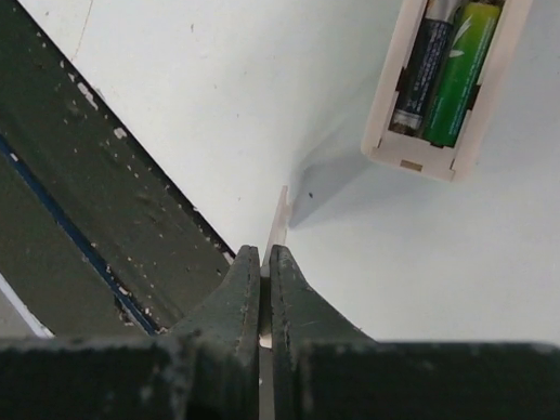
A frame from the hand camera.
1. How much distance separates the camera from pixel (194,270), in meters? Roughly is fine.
approximately 0.21 meters
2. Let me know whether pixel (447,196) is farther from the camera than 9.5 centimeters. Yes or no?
yes
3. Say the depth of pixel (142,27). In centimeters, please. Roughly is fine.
approximately 20 centimeters
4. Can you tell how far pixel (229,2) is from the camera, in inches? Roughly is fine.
approximately 7 inches
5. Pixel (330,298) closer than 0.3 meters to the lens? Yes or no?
yes
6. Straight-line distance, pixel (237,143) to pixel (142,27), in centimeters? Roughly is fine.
approximately 7 centimeters
